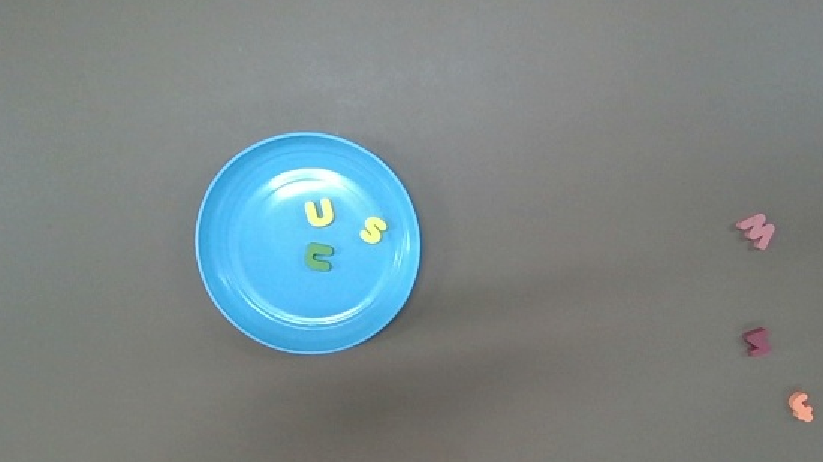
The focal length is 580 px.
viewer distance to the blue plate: 0.526 m.
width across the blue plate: 0.197 m.
